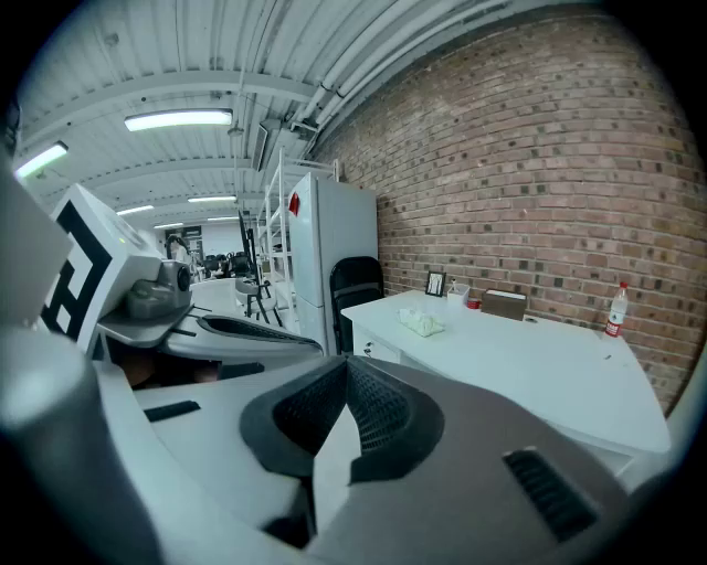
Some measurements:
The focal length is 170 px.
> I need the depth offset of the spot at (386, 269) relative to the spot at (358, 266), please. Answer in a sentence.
How much farther the spot at (386, 269) is than the spot at (358, 266) from the camera: 214 millimeters.
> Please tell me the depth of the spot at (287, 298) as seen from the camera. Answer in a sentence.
From the lens, the spot at (287, 298) is about 1543 millimeters away.
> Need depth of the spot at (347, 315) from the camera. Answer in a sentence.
Measured from the camera, the spot at (347, 315) is 778 millimeters away.
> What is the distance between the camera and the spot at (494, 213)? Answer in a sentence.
Measured from the camera, the spot at (494, 213) is 650 millimeters away.
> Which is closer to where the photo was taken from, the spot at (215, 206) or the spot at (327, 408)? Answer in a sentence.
Weighing the spot at (215, 206) against the spot at (327, 408) for camera distance, the nearer is the spot at (327, 408).
